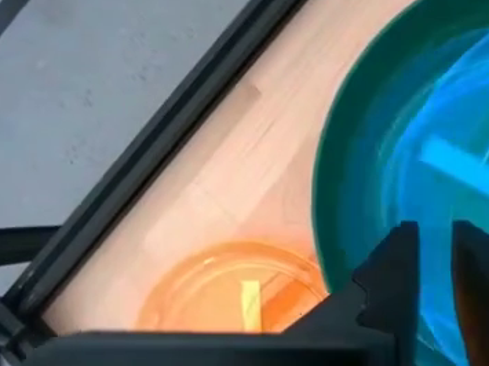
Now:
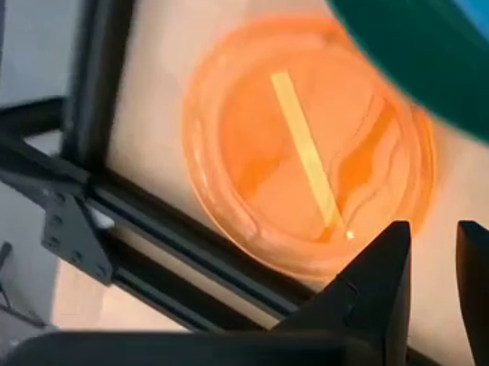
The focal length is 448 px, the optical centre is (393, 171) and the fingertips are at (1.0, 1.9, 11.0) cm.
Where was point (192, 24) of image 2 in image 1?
[189, 221]
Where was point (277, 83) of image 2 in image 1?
[245, 289]
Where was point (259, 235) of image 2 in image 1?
out of view
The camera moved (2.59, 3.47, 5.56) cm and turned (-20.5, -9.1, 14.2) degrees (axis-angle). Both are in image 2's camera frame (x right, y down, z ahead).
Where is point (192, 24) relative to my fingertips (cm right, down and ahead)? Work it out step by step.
In image 1: (189, 221)
Lens distortion: small
Corrected for the turn = (189, 221) rotated by (20.5, 9.1, -14.2) degrees = (267, 100)
Disparity in y = 100 - 24 = 76 px
Pixels from centre = 100 - 171 = -71 px
Depth = (focal length × move down - pixels from centre × move ahead) / disparity = (448 × 3.47 - (-71) × 5.56) / 76 = (1554.56 - (-394.76)) / 76 = 1949.32 / 76 = 25.6 cm
Right of the camera ≈ -11.6 cm
Down from the camera ≈ -8.5 cm
Offset = (right, down, depth) - fingertips = (-11.6, -8.5, 25.6) - (1.0, 1.9, 11.0) = (-12.6, -10.4, 14.6) cm
Between the fingers? no
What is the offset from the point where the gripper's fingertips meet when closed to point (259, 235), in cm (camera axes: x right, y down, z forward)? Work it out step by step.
In image 1: out of view, so can't triangulate
Depth by eye ≈ 27.3 cm
Right of the camera = (x - centre x) × depth / focal length = (259 - 393) × 27.3 / 448 = -8.2 cm
Down from the camera = (y - centre y) × depth / focal length = (235 - 171) × 27.3 / 448 = 3.9 cm
Offset = (right, down, depth) - fingertips = (-8.2, 3.9, 27.3) - (1.0, 1.9, 11.0) = (-9.2, 2.0, 16.3) cm
Between the fingers? no
